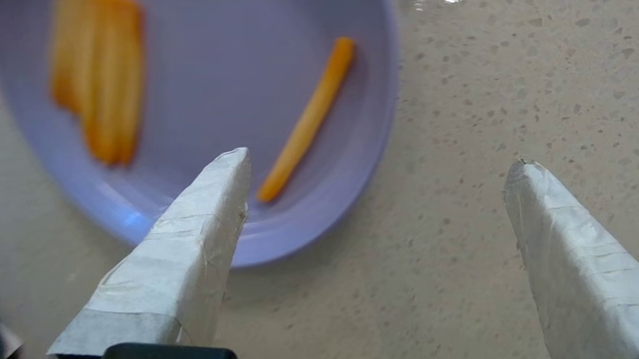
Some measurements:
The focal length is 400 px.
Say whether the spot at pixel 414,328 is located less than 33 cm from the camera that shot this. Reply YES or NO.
YES
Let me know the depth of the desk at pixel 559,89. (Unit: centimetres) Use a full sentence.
From the viewpoint of this photo, the desk at pixel 559,89 is 17.1 cm away.
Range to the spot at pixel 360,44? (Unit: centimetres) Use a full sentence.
The distance between the lens and the spot at pixel 360,44 is 17.6 cm.
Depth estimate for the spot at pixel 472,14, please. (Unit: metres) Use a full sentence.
The camera is separated from the spot at pixel 472,14 by 0.169 m.
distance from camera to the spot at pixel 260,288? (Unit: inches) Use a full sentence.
The camera sees the spot at pixel 260,288 at a depth of 9.6 in.
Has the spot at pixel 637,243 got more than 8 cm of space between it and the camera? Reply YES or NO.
YES
